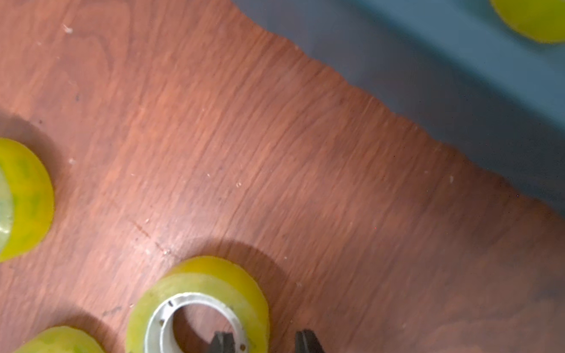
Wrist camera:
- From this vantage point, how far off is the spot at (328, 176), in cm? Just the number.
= 10.6
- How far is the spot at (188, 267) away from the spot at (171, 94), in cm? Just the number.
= 5.9
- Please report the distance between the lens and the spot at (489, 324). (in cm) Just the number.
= 10.7
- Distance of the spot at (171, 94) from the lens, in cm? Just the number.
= 10.7
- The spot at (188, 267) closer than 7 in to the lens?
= yes
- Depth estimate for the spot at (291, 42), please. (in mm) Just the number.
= 105
